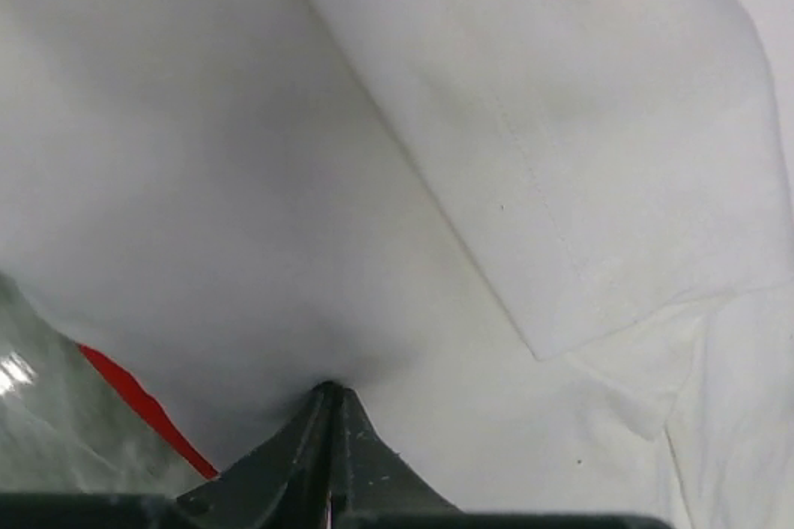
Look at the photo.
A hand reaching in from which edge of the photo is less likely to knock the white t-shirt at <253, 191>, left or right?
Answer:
right
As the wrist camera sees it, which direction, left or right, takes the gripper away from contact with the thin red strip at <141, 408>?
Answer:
right
